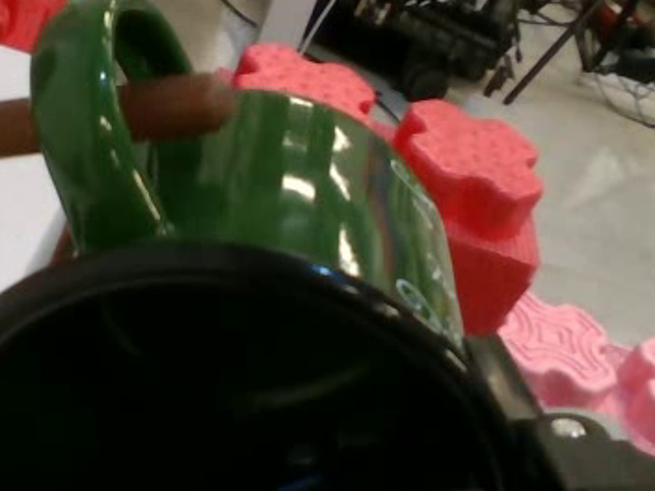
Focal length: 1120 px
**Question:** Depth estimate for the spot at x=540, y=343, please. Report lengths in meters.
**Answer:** 1.067 m.

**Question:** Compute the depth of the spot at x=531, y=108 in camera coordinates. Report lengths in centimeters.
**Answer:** 238.0 cm.

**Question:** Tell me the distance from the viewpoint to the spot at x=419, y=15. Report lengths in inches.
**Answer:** 83.6 in.

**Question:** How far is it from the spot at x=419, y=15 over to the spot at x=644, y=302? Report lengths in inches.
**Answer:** 26.0 in.

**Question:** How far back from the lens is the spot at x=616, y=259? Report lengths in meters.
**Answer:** 2.033 m.

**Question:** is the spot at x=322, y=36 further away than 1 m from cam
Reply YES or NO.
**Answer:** YES.

